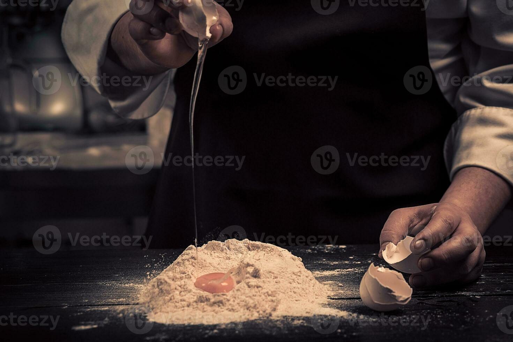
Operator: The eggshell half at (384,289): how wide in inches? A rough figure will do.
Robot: 2 inches
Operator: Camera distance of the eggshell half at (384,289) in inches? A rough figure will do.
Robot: 25 inches
